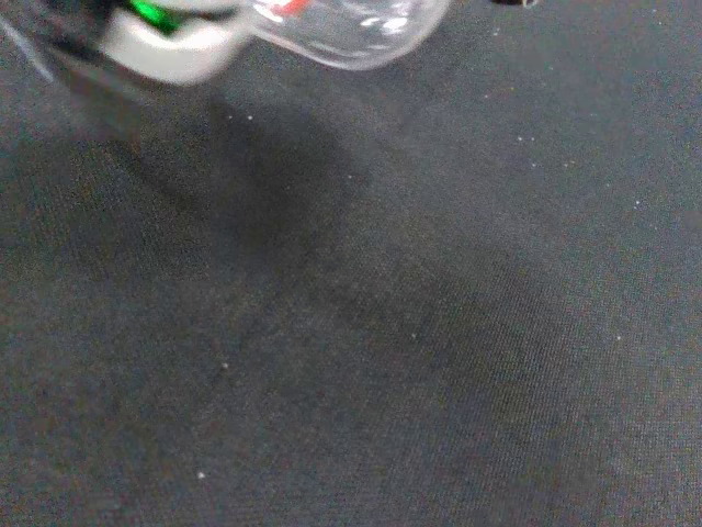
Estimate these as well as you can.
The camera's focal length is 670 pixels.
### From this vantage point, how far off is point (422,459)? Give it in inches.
approx. 4.5 inches

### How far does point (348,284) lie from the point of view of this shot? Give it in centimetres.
approx. 13.0 centimetres

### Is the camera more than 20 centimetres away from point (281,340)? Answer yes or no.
no

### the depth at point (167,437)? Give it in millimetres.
approx. 98 millimetres

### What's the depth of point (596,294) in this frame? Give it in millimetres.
approx. 161 millimetres

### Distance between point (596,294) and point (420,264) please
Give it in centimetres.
approx. 4.8 centimetres

